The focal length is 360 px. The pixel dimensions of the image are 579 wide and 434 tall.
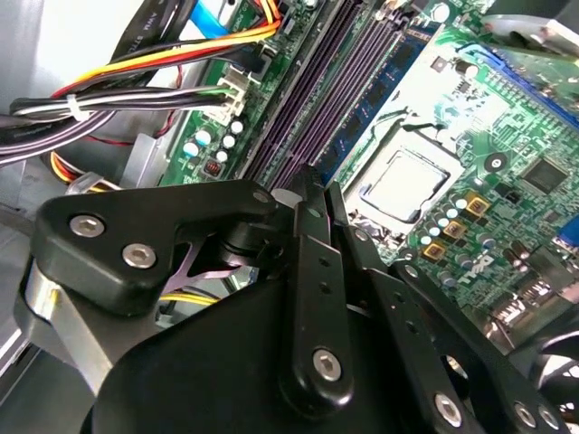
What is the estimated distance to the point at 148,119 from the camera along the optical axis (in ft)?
0.653

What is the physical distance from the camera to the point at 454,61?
0.168 metres

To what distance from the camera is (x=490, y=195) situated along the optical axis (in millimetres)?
206

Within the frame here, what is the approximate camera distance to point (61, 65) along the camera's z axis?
18.8 cm

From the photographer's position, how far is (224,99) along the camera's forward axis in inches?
6.06

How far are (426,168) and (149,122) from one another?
6.08 inches

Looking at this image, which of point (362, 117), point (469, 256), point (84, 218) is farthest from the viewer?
point (469, 256)

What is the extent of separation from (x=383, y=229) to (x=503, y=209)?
0.235ft

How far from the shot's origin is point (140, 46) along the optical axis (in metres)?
0.122

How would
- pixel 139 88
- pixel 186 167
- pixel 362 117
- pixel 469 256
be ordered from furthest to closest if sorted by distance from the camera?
pixel 469 256 → pixel 186 167 → pixel 362 117 → pixel 139 88

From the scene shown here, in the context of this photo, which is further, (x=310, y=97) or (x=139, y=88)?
(x=310, y=97)

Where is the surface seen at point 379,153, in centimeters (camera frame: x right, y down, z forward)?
(4.8, -3.3, 19.0)

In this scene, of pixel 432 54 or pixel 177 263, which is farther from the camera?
pixel 432 54

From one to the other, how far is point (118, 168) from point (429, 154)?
178 millimetres

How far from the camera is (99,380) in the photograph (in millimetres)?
64

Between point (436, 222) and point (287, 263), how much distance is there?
5.63 inches

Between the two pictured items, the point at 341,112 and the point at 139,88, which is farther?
the point at 341,112

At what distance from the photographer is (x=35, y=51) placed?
0.186m

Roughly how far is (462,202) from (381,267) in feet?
0.366

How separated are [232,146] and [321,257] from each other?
10.5cm

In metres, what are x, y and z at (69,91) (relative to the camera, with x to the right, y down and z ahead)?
(-0.078, -0.044, 0.126)

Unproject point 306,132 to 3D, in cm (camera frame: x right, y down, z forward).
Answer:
(0.9, -4.2, 18.4)

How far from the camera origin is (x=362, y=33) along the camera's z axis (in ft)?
0.529
